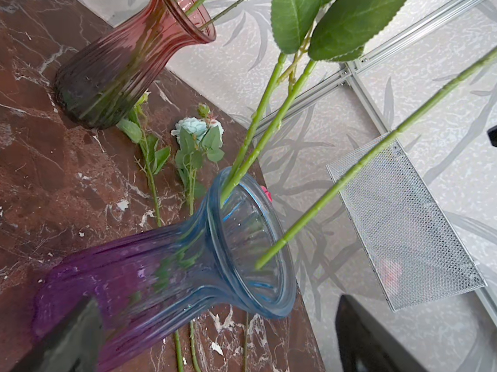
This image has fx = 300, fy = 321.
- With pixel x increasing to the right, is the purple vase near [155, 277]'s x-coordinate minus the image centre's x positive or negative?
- Negative
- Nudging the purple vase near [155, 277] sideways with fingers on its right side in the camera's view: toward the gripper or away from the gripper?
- Away from the gripper
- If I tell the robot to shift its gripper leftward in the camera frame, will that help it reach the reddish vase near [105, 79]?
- Yes
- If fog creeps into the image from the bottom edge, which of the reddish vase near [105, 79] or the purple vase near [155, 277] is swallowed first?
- The purple vase
